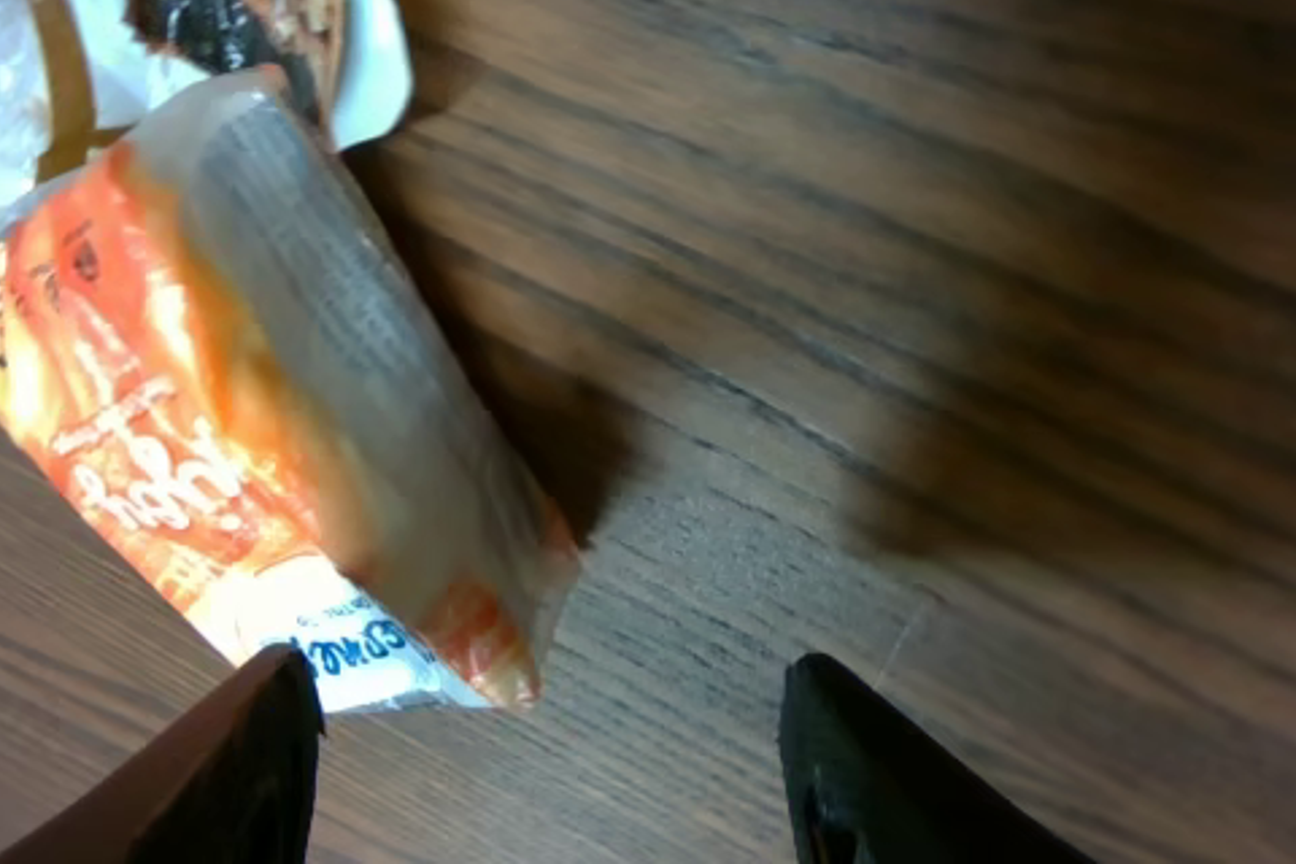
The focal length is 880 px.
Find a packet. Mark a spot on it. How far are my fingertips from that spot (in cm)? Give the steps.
Where the fingertips would meet: at (568, 695), depth ≈ 9.5 cm
Packet: at (190, 336), depth ≈ 8.2 cm
Forward = object depth - fingertip depth = 8.2 - 9.5 = -1.3 cm
Right of the fingertips ≈ -3.6 cm
Down from the fingertips ≈ -3.8 cm
Straight-line distance = sqrt(forward^2 + right^2 + down^2) = sqrt((-1.3)^2 + (-3.6)^2 + (-3.8)^2) = 5.4 cm
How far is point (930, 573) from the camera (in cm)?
10.4
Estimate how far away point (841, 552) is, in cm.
10.7
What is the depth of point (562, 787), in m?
0.15
